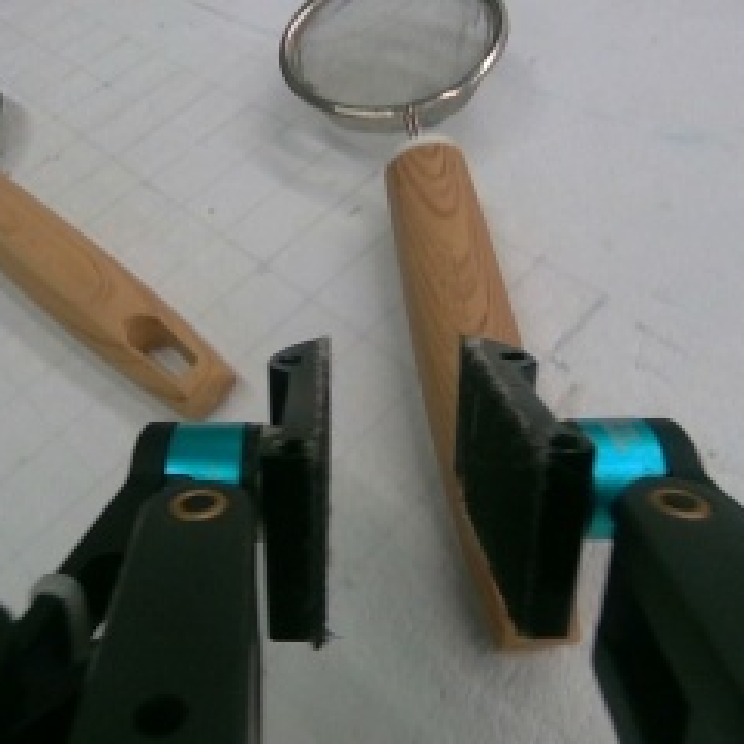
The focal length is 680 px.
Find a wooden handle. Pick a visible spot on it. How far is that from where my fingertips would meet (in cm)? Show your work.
Where the fingertips would meet: pixel (379, 409), depth ≈ 11.2 cm
Wooden handle: pixel (66, 274), depth ≈ 17.5 cm
Ahead = object depth − fingertip depth = 17.5 − 11.2 = 6.3 cm
Right of the fingertips ≈ -7.6 cm
Down from the fingertips ≈ -3.1 cm
Total distance = √(ahead² + right² + down²) = √(6.3² + (-7.6)² + (-3.1)²) = 10.3 cm
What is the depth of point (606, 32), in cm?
22.5
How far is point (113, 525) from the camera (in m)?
0.073
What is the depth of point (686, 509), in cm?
6.9
